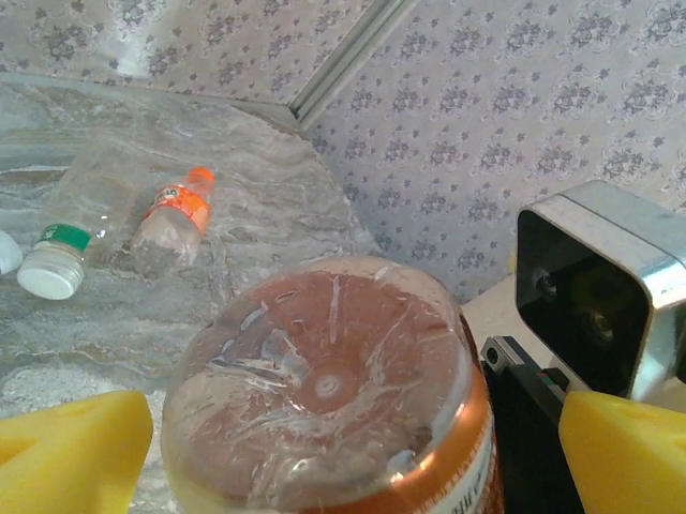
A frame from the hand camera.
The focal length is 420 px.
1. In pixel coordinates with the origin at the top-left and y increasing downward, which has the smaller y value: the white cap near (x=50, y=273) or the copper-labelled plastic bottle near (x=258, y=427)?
the white cap
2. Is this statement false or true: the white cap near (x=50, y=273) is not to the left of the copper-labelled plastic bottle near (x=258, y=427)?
false
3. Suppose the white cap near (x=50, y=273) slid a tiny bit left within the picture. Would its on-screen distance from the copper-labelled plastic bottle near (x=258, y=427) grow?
yes
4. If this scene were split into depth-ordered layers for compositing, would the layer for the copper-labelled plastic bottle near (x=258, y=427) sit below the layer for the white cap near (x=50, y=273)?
no
